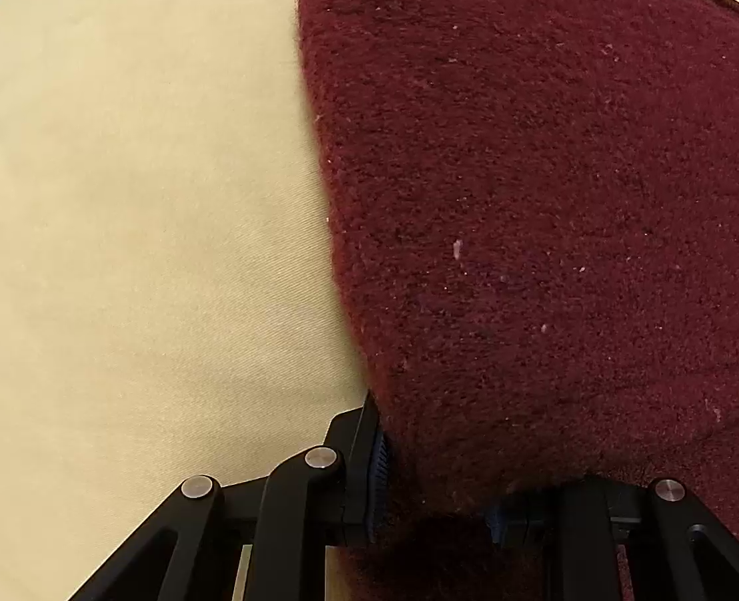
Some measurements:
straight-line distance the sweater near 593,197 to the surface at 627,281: 0.025 meters
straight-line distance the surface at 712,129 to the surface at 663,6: 0.067 meters
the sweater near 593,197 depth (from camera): 0.098 meters
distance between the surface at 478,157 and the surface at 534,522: 0.089 meters
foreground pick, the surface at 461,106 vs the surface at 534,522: the surface at 534,522
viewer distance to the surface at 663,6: 0.107 meters
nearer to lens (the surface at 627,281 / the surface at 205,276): the surface at 627,281
